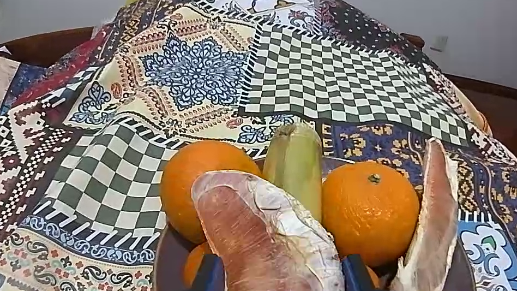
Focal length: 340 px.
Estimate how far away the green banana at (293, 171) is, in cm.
18.8
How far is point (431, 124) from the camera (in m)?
0.351
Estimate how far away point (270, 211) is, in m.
0.125
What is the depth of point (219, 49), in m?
0.391
